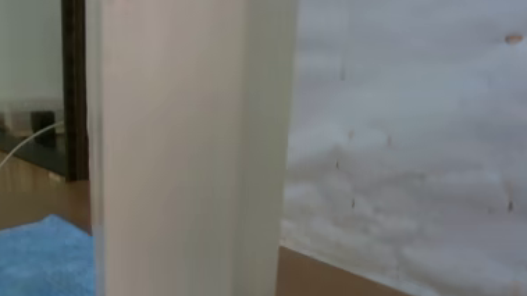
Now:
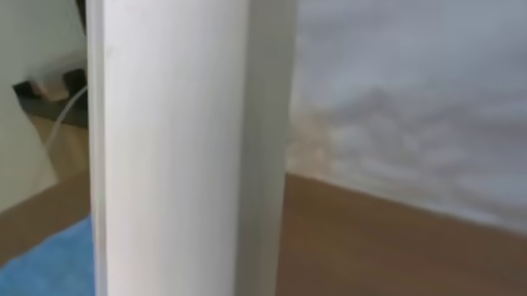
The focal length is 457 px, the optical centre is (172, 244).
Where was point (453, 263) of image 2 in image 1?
out of view
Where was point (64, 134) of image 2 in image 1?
[16, 167]
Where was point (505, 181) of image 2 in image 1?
[454, 256]
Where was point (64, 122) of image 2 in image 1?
[18, 156]
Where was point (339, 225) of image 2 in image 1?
[282, 279]
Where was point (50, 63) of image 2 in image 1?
[24, 101]
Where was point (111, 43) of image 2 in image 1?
moved
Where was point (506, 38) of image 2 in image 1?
[469, 109]
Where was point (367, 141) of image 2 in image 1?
[322, 201]
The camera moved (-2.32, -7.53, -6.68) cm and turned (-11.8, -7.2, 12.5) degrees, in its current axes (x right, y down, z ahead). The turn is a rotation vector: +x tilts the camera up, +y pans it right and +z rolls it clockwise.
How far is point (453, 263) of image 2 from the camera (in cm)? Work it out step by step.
In image 1: out of view, so can't triangulate
Estimated depth ≈ 45.6 cm
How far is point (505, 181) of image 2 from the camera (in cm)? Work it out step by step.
In image 1: (454, 256)
Lens distortion: small
With the camera's turn undone = (454, 256) rotated by (11.8, 7.2, -12.5) degrees = (535, 81)
Parallax in y = 81 - 181 = -100 px
Pixels from centre = 81 - 244 = -163 px
Depth = (focal length * move down - pixels from centre * move ahead) / parallax = (457 * (-7.53) - (-163) * (-6.68)) / (-100) = (-3441.21 - 1088.84) / (-100) = -4530.05 / (-100) = 45.3 cm
